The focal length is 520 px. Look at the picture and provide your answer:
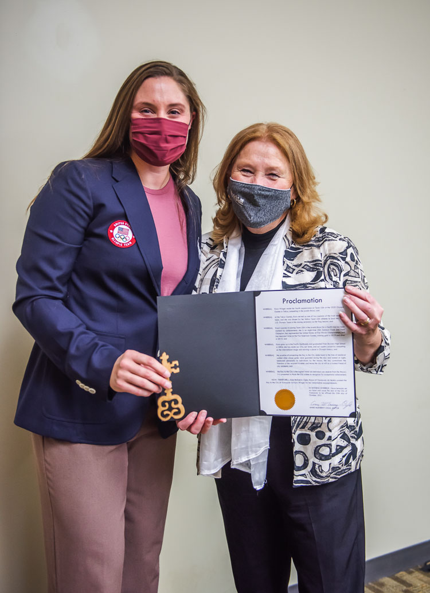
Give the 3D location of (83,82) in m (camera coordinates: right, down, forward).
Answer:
(-0.46, -0.74, 1.80)

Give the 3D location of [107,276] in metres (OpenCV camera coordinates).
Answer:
(-0.27, -0.05, 1.32)

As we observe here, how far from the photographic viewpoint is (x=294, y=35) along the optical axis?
7.30 feet

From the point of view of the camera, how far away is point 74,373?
1.21m

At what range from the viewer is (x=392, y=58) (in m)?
2.43

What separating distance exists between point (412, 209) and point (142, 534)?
191cm

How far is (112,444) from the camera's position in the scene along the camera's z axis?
4.39 feet

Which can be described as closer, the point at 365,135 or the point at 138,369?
the point at 138,369

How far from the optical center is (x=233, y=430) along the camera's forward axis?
1398 millimetres

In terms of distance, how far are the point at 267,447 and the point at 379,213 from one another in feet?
4.85

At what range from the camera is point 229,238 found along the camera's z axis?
1575 millimetres

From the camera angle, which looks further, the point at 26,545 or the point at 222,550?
the point at 222,550

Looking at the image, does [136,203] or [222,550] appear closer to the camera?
[136,203]

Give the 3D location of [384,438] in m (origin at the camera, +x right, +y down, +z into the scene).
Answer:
(0.83, 0.69, 2.53)

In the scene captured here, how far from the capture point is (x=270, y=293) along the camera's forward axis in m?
1.23

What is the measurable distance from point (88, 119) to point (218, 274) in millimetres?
790

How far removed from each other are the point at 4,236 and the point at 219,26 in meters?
1.18

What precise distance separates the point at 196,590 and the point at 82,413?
4.26ft

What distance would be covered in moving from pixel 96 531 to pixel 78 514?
0.06 m

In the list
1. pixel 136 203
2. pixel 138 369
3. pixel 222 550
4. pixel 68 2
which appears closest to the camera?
pixel 138 369

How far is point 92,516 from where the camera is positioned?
1.29 m

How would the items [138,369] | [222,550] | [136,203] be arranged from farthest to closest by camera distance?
[222,550] → [136,203] → [138,369]

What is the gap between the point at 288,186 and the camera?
4.75 feet
